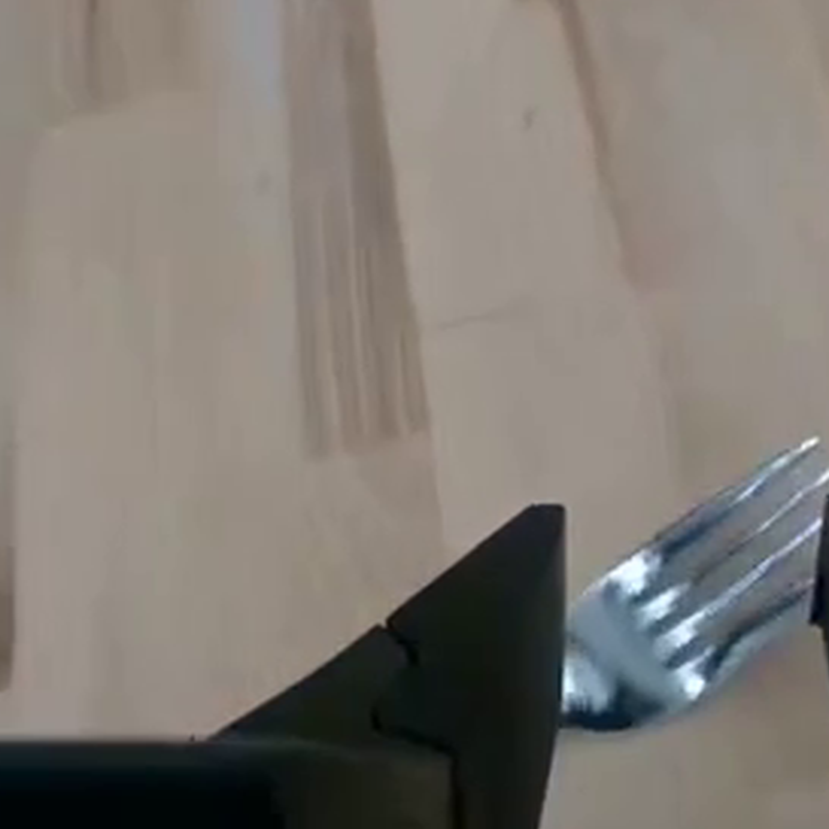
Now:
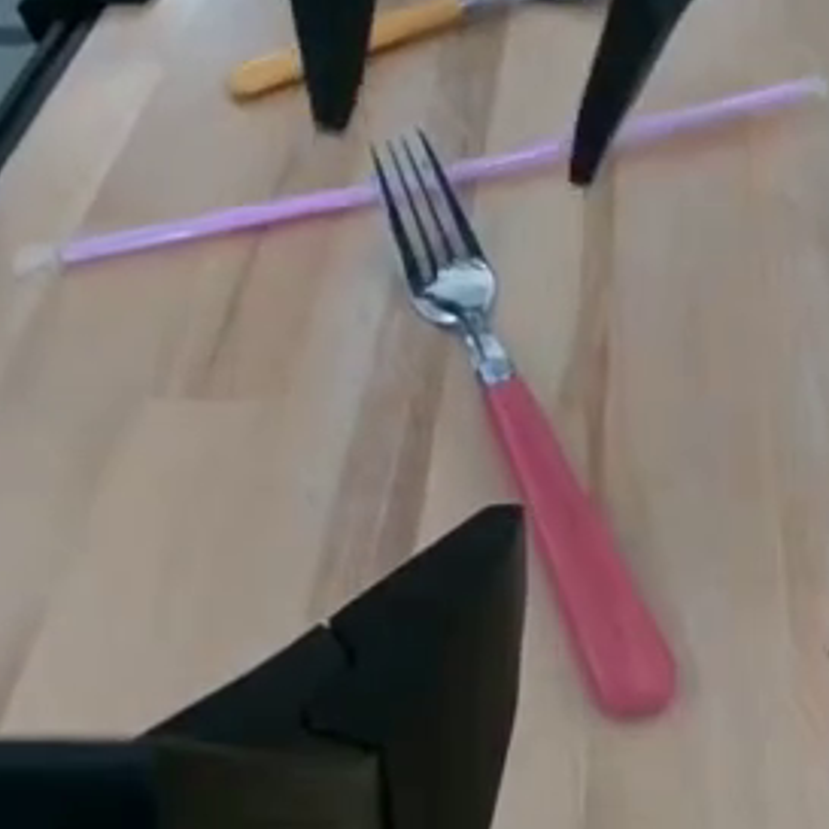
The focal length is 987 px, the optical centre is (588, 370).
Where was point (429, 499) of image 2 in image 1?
[398, 146]
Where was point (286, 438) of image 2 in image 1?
[210, 126]
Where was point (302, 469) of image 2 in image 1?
[240, 155]
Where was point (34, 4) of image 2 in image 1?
out of view
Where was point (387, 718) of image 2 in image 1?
on the gripper
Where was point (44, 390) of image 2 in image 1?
out of view
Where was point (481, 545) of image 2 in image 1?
on the gripper
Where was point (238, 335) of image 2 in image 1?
[110, 24]
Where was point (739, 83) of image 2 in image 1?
out of view
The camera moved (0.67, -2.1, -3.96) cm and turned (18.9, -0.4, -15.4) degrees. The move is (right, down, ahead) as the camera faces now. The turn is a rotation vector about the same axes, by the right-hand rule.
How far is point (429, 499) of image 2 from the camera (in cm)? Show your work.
In image 1: (398, 146)
Lens distortion: small
With the camera's turn undone = (398, 146) rotated by (-18.9, 0.4, 15.4) degrees = (431, 432)
Parallax in y = 432 - 499 = -67 px
Pixels from centre = 432 - 370 = 62 px
Depth = (focal length * move down - pixels from centre * move ahead) / parallax = (987 * (-2.1) - 62 * (-3.96)) / (-67) = (-2072.7 - (-245.52)) / (-67) = -1827.18 / (-67) = 27.3 cm
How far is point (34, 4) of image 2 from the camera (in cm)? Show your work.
In image 1: out of view, so can't triangulate
Depth: about 43.7 cm
